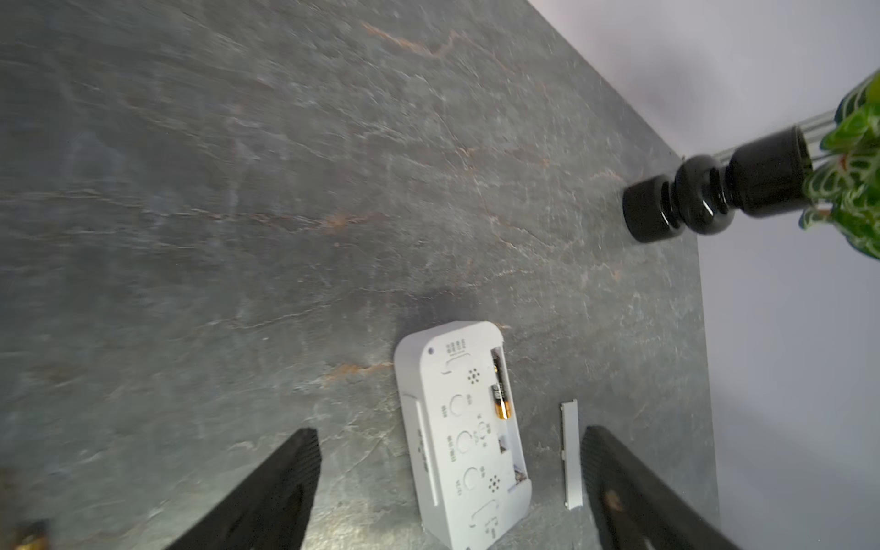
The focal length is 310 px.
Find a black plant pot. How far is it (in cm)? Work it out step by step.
Position in the image: (759, 184)
Opposite edges: (707, 155), (728, 225)
Size in the image = √((728 - 707)² + (225 - 155)²) = 73 px
Physical size ≈ 8.9 cm
Distance = focal length × physical size / size in the image = 310 × 8.9 / 73 = 37.8 cm
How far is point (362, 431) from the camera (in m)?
0.22
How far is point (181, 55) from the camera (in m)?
0.19
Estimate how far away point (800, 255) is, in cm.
52.9
